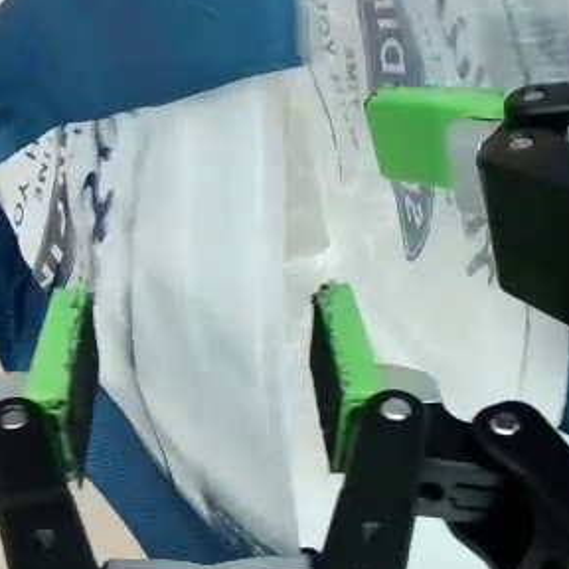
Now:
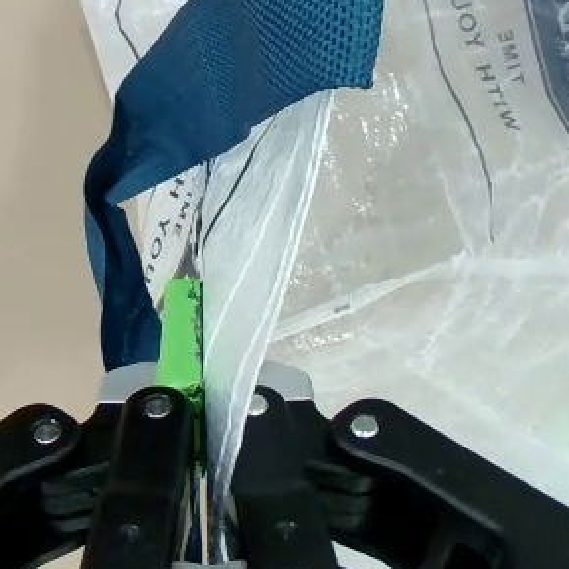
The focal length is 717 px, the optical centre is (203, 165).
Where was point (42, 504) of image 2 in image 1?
on the gripper
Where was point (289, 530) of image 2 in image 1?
on the gripper
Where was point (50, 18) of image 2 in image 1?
out of view
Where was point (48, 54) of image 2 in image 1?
out of view
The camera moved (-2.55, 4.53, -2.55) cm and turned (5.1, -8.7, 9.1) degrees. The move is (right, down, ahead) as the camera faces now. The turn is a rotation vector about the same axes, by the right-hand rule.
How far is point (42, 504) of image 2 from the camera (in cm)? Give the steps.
Same point in image 1: it moves with the camera, so can't triangulate
Depth by eye ≈ 10.0 cm
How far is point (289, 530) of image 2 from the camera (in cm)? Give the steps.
Same point in image 1: it moves with the camera, so can't triangulate
Depth by eye ≈ 8.2 cm
